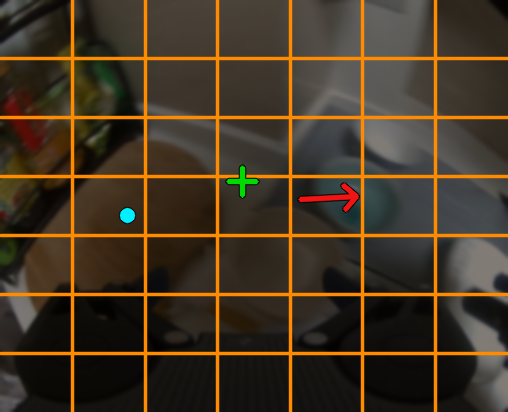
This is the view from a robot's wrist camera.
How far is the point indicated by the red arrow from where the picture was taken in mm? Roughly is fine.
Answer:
~320 mm
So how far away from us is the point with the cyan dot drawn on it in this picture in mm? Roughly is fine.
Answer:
~298 mm
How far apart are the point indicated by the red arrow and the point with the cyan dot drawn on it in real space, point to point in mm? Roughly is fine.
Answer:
~325 mm
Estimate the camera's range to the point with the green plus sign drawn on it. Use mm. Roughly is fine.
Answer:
~341 mm
